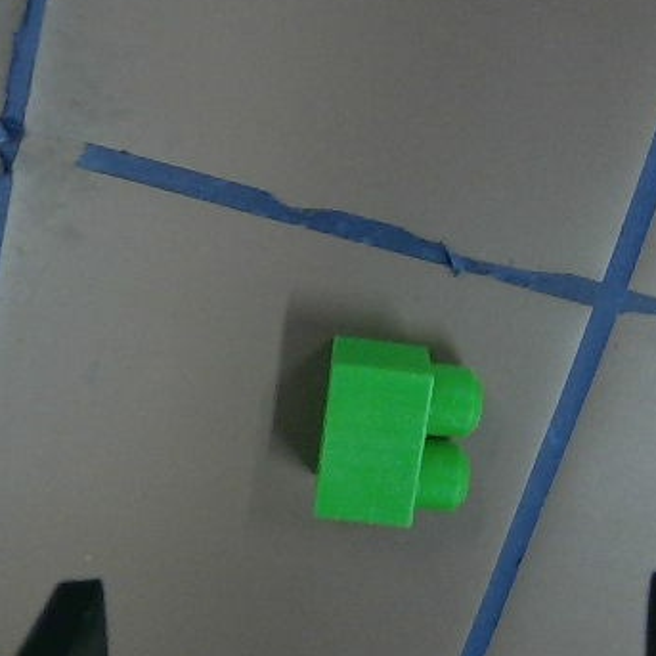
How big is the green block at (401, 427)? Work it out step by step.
Actual span: about 6.8 cm
Endpoints: (390, 524), (411, 345)
Span in pixels = sqrt((411 - 390)^2 + (524 - 345)^2) = 180 px
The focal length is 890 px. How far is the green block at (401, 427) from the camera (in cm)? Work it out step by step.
Distance from the camera = focal length * actual span / span in pixels = 890 * 6.8 / 180 = 33.6 cm
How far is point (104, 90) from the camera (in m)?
0.327
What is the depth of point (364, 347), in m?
0.337
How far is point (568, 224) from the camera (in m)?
0.330
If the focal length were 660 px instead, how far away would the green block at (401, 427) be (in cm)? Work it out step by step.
Distance from the camera = focal length * actual span / span in pixels = 660 * 6.8 / 180 = 24.9 cm
